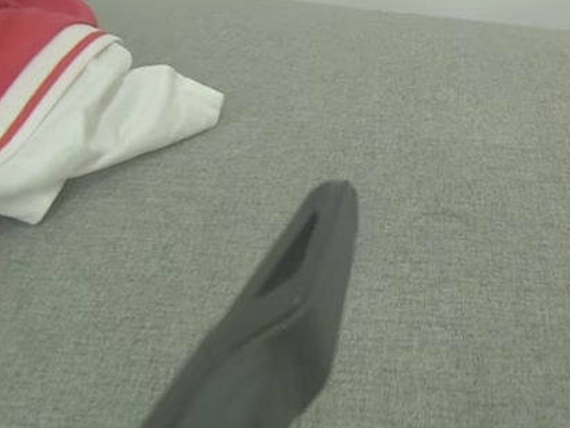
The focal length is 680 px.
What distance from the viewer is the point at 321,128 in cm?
31.9

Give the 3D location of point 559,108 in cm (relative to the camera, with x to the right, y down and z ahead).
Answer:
(14.0, -5.5, 32.9)

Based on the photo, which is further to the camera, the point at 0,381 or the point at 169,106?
the point at 169,106

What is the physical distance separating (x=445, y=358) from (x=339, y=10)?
0.31 metres

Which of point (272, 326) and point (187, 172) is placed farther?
point (187, 172)

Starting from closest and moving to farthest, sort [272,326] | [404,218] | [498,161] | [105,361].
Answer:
[272,326] → [105,361] → [404,218] → [498,161]

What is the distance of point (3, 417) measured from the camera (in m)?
0.22

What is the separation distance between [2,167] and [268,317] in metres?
0.21

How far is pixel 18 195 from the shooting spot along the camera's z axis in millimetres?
272

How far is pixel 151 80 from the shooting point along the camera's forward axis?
31.3 cm

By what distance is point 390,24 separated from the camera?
1.429 ft

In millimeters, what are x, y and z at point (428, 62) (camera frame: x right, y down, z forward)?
(81, -87, 378)

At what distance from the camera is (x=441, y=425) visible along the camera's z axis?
0.660 feet

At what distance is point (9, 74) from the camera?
0.30 metres

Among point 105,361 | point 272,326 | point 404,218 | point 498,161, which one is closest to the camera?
point 272,326

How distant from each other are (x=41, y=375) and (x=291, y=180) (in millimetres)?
113

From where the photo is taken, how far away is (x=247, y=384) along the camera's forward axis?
3.01 inches

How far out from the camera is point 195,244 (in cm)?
26.5

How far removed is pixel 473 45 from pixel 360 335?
0.806 feet

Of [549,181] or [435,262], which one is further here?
[549,181]

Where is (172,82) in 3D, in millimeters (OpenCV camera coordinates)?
(-47, -57, 315)
